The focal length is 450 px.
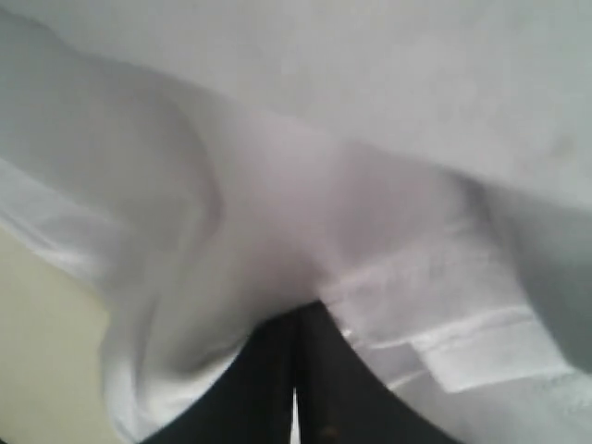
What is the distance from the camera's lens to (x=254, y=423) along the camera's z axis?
0.065 metres

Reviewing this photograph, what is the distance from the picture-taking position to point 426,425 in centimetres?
6.6

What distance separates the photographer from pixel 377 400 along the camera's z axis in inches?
2.85

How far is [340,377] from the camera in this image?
0.079m

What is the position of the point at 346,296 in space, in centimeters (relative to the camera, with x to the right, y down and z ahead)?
(1.3, 2.3, 11.5)

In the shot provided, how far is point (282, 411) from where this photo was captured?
0.069 meters

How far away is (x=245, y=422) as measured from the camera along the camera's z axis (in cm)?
6.5

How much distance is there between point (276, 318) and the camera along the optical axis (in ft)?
0.333

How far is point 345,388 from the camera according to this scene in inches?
2.98

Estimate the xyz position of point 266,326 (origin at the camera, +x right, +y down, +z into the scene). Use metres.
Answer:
(-0.006, 0.026, 0.098)

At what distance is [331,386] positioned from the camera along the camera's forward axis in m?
0.076
